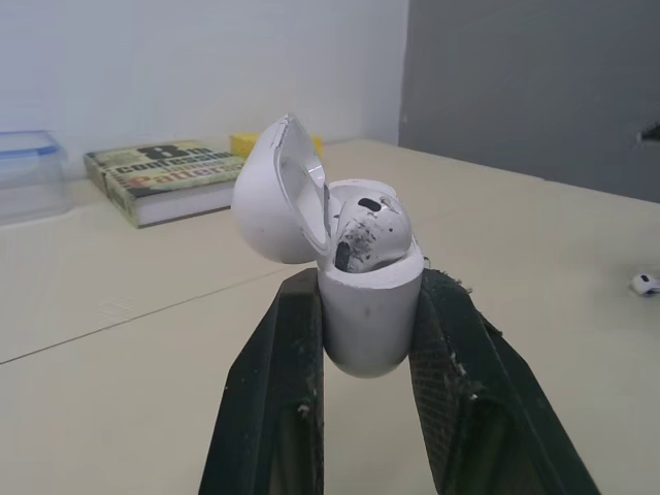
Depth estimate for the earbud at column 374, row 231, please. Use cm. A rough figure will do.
7 centimeters.
